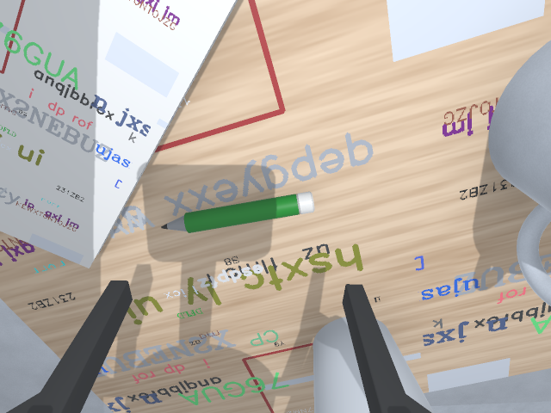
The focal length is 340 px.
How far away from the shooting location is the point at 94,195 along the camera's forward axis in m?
0.177

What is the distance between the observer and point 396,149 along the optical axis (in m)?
0.185

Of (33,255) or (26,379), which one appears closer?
(33,255)

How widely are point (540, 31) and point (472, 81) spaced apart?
33 millimetres

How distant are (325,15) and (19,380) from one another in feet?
1.120

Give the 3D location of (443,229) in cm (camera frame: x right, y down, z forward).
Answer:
(10.4, 1.4, 21.3)

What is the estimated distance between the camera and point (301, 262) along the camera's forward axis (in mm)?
223

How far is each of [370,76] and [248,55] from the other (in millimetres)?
59

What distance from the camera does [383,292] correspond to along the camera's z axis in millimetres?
239

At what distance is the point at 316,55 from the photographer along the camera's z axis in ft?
0.523

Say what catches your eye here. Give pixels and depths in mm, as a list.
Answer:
- marker (244, 212): 189 mm
- book (89, 108): 154 mm

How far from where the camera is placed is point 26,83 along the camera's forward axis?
0.148m

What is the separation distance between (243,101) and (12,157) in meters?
0.114

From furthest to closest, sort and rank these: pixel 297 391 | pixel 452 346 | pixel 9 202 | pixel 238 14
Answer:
1. pixel 297 391
2. pixel 452 346
3. pixel 9 202
4. pixel 238 14

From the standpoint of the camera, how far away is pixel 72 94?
0.151 metres

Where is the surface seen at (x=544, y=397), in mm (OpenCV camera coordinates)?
(246, 175, 315)

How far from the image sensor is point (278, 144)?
0.593 feet

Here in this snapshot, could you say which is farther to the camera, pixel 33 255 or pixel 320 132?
pixel 33 255
